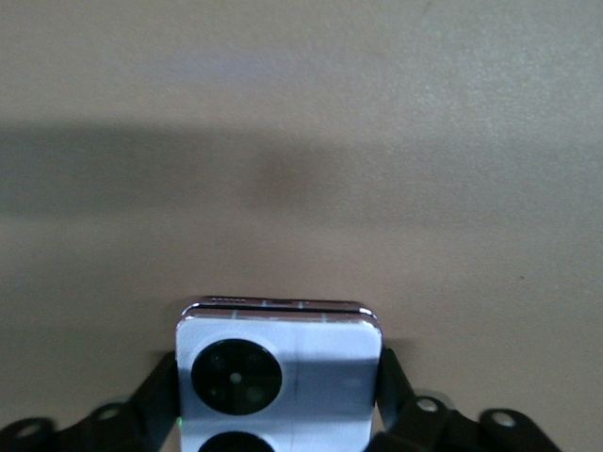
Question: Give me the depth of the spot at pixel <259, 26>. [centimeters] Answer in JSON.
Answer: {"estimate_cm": 11.6}

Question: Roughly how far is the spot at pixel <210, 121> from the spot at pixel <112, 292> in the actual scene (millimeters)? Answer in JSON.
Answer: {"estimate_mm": 77}

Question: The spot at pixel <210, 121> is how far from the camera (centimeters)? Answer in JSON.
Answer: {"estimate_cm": 12.4}

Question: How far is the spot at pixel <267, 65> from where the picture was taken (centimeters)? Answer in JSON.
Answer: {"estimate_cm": 11.9}

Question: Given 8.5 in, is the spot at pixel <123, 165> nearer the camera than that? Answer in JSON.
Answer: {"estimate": true}

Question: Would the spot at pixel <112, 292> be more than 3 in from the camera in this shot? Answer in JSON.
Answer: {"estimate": true}

